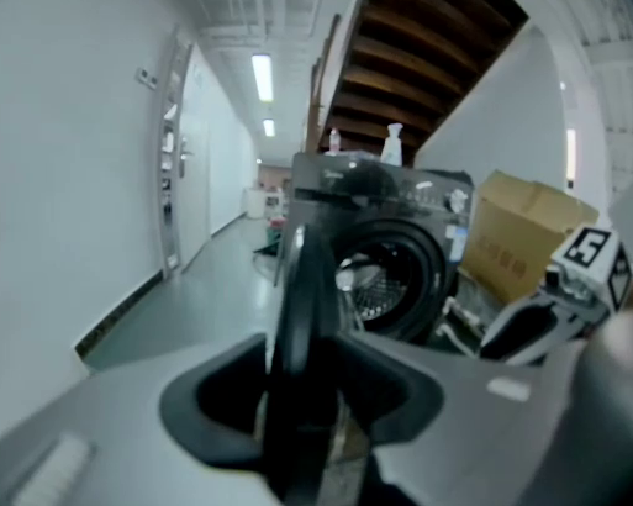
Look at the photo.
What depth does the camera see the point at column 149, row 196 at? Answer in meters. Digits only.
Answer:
0.988
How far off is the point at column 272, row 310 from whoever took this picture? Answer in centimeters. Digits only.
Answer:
122.0
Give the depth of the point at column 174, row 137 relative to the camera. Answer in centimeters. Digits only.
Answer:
102.9
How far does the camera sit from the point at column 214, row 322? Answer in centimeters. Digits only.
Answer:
99.2
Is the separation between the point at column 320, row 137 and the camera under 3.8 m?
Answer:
yes
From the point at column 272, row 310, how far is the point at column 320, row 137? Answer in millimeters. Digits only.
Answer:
1805
